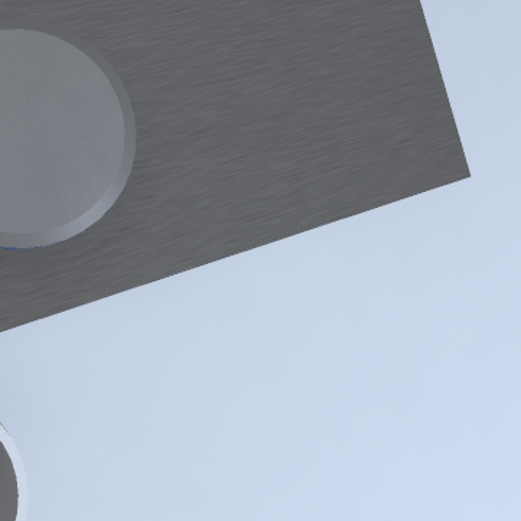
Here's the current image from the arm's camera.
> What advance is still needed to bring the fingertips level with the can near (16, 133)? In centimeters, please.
14.3 centimeters
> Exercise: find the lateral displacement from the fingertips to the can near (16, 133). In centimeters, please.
left: 6.1 centimeters
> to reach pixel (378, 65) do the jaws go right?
yep
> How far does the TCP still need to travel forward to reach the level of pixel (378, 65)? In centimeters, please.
31.2 centimeters
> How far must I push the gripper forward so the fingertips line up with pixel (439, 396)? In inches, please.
9.7 inches
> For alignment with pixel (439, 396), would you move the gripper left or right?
right
